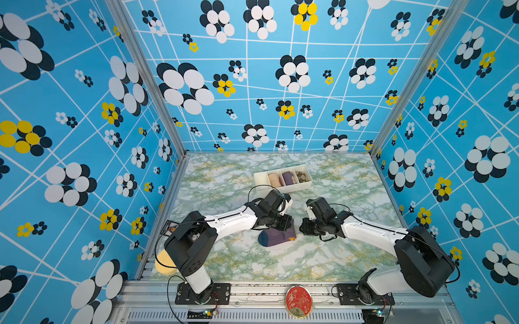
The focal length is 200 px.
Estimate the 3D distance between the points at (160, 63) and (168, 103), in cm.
19.8
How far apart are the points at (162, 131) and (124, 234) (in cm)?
53.5
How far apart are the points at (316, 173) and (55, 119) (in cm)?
104.3
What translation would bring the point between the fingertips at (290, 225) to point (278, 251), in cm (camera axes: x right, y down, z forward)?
-5.3, 11.1, -0.4
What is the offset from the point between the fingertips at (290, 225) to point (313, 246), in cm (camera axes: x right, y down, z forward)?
10.1, 9.6, 1.0
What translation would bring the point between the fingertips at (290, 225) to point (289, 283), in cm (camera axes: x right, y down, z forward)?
-1.5, 21.5, -6.3
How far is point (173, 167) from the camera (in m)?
1.17
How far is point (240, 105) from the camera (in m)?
1.03
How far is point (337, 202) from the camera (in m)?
1.00
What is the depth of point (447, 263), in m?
0.45
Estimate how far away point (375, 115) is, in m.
1.06
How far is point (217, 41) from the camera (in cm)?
80.7
